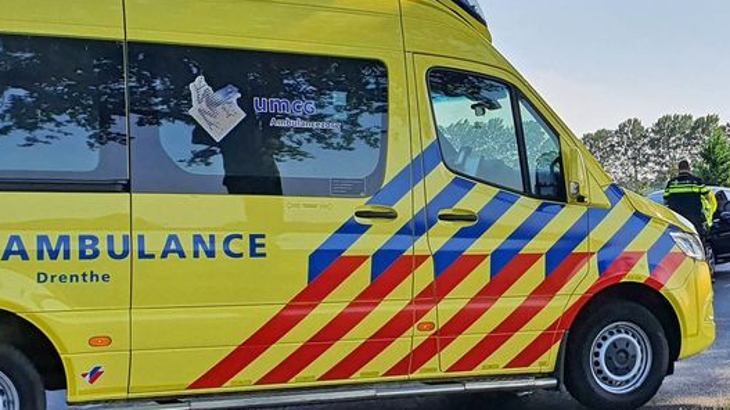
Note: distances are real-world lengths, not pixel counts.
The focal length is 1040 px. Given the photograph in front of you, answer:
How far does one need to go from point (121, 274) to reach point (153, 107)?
0.87 metres

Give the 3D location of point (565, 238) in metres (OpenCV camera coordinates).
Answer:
(1.22, 0.21, 6.25)

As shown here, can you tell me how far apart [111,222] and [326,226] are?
3.65 feet

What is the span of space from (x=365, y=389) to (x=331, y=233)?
3.01 ft

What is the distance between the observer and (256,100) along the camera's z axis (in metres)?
5.62

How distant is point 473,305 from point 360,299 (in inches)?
28.1

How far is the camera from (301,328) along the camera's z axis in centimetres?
562

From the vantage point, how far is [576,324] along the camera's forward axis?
251 inches

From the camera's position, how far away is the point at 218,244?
543cm

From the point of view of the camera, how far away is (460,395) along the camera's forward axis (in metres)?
7.29

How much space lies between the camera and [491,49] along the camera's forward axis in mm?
6305

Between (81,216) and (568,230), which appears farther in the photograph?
(568,230)

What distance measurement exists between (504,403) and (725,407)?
1501 mm

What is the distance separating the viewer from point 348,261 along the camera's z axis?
18.7ft

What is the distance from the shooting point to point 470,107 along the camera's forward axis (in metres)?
6.15

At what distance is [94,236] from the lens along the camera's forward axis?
17.2 feet

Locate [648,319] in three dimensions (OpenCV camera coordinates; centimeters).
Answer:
(181, 73, 651)

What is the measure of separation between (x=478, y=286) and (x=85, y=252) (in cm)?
220

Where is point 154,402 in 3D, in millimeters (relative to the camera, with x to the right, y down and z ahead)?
(-1091, 1030, 5471)
